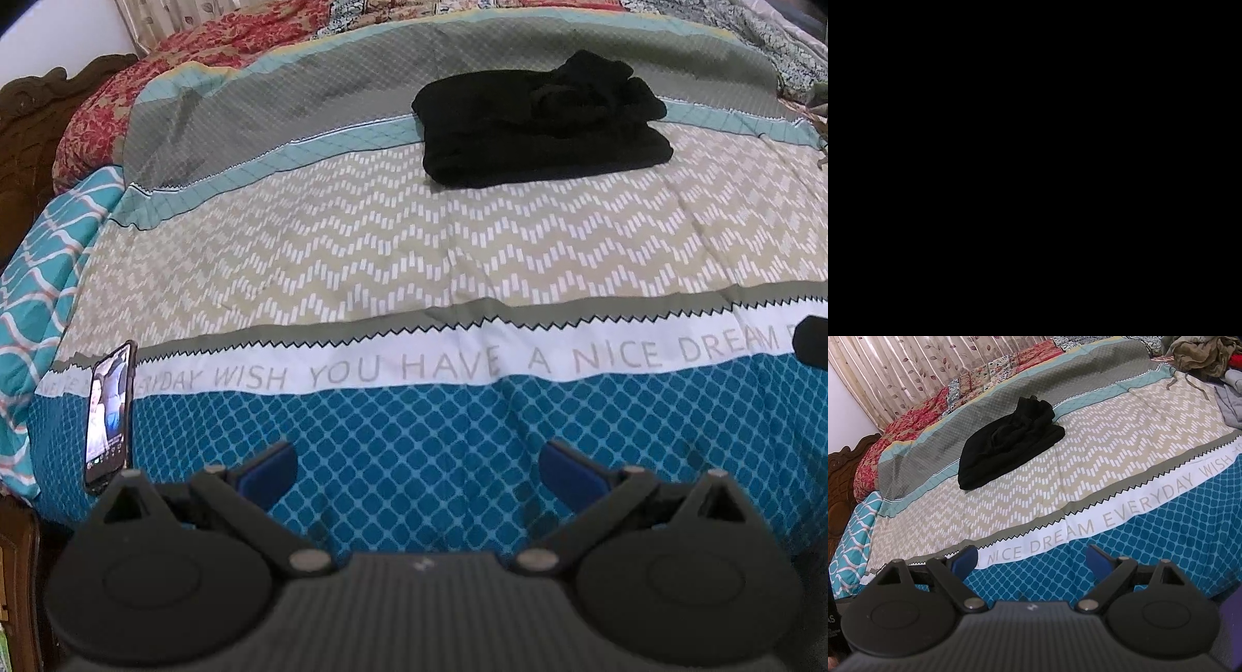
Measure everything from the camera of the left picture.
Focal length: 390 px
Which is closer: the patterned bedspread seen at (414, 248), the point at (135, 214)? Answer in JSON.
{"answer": "patterned bedspread seen at (414, 248)"}

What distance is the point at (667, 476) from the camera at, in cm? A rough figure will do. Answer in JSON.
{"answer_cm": 17}

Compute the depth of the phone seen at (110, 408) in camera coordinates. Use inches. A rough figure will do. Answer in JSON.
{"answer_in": 11}

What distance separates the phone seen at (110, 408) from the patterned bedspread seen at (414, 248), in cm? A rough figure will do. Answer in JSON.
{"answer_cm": 33}

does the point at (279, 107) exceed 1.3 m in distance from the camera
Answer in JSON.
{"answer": false}

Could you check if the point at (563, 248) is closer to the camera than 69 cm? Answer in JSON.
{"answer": true}

